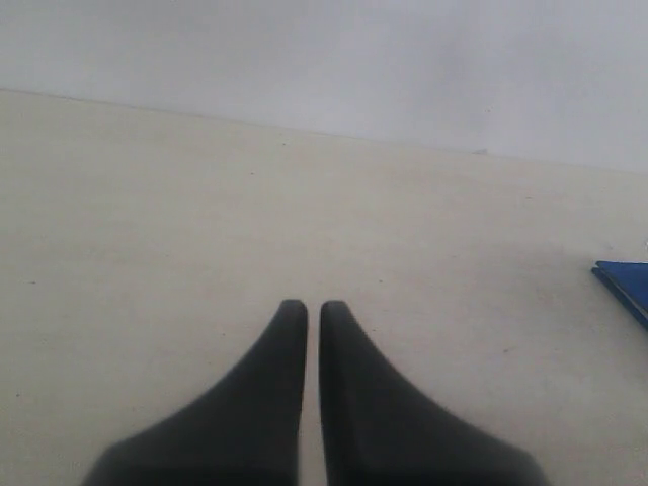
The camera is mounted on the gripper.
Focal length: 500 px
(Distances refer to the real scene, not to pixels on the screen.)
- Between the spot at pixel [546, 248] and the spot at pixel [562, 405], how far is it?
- Straight line: 20.8 cm.
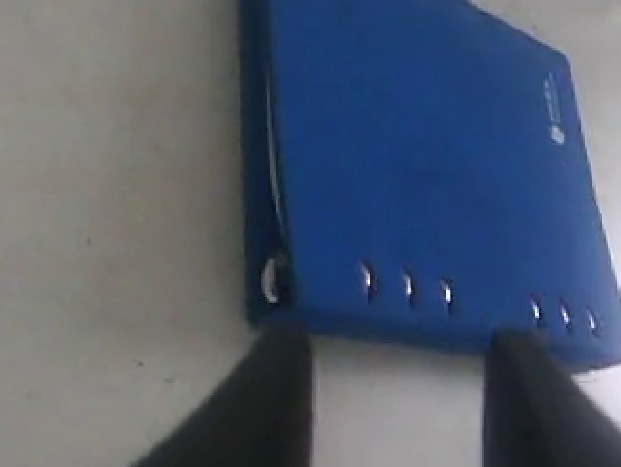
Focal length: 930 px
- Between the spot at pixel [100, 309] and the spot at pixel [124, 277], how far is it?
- Straight line: 1.2 cm.
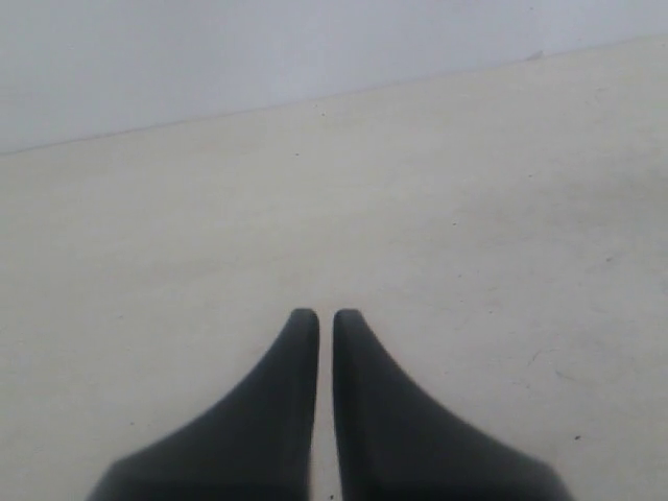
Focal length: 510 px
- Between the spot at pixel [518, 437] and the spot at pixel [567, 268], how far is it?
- Straight line: 14.0 cm.
